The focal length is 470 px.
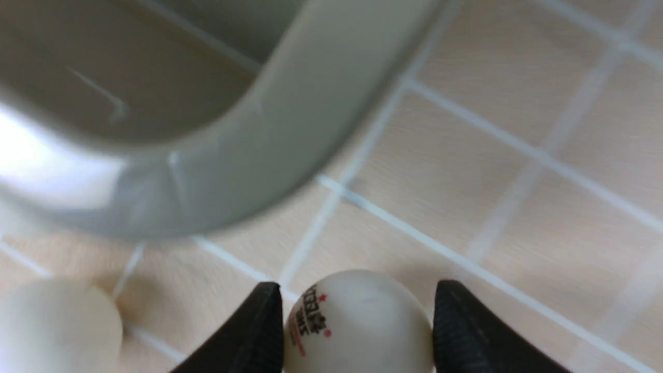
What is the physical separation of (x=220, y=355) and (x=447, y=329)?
0.048 m

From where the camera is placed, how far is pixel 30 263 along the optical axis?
164 millimetres

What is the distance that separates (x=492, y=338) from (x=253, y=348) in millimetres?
44

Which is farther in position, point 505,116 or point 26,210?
point 26,210

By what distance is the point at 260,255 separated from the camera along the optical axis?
153mm

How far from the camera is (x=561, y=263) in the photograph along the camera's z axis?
0.466 ft

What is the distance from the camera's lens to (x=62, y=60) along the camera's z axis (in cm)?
15.8

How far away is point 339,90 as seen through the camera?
5.64 inches

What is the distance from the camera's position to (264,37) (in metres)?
0.145

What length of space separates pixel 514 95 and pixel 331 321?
0.086m

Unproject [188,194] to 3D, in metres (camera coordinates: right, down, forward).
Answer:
(-0.050, 0.000, 0.154)

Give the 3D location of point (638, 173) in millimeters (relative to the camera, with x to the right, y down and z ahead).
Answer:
(86, -6, 137)

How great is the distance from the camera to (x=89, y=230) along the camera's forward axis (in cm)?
15.9

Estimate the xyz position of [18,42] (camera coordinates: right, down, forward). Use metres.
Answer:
(-0.109, -0.052, 0.159)

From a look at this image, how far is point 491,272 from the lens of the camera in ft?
0.475

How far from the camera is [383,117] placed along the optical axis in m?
0.145

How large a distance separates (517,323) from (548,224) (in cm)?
3.2

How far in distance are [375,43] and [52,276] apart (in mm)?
134

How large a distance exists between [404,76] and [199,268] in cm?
9.1

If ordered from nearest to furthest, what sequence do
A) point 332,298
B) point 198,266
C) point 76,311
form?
1. point 332,298
2. point 76,311
3. point 198,266

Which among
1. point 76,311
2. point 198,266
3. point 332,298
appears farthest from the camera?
point 198,266

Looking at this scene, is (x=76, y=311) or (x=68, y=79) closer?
(x=76, y=311)
